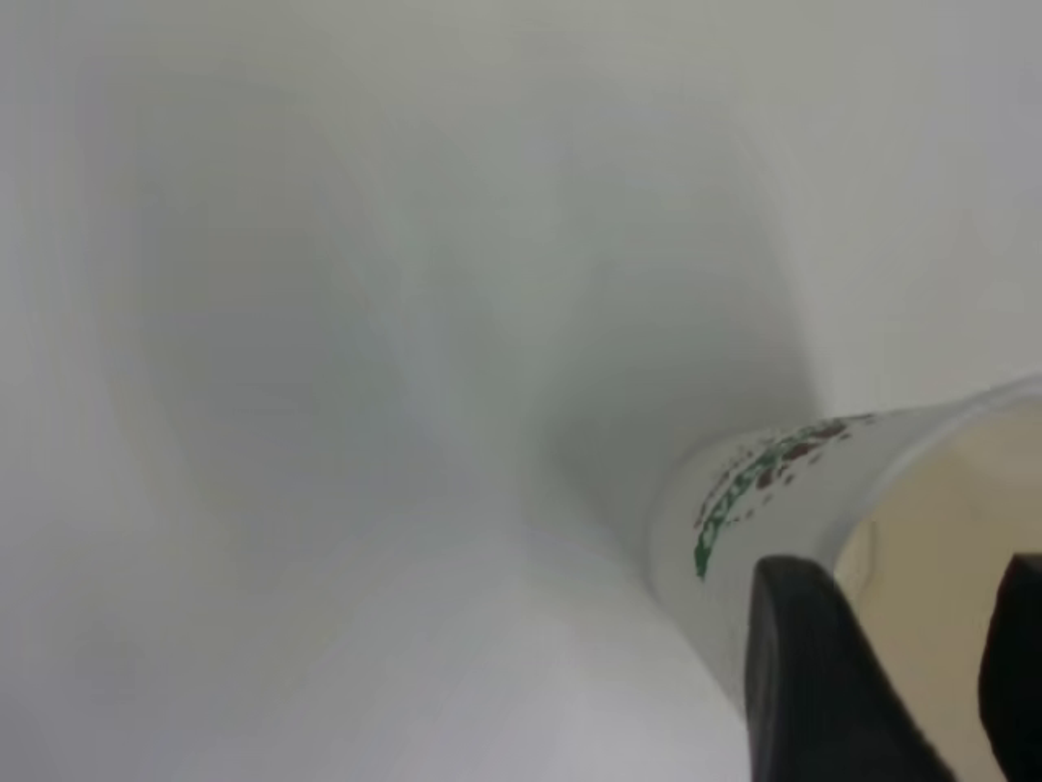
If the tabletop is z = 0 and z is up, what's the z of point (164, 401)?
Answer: About 0.0 cm.
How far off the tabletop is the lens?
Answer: About 26.1 cm.
